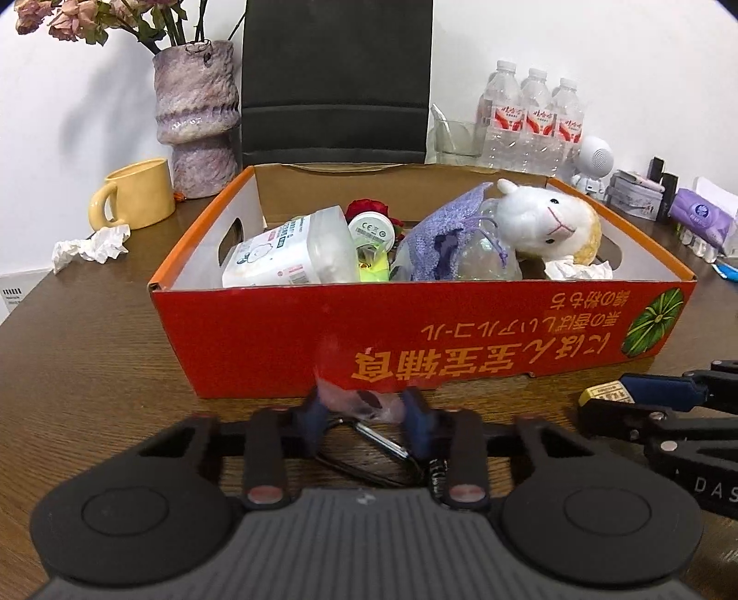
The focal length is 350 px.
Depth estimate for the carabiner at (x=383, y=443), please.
I'd estimate 0.150 m.
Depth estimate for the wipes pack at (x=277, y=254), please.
I'd estimate 0.188 m.
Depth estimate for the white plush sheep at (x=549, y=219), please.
I'd estimate 0.195 m.
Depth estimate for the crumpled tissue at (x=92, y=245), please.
I'd estimate 0.302 m.
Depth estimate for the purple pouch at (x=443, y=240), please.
I'd estimate 0.197 m.
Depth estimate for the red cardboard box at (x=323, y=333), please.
I'd estimate 0.144 m.
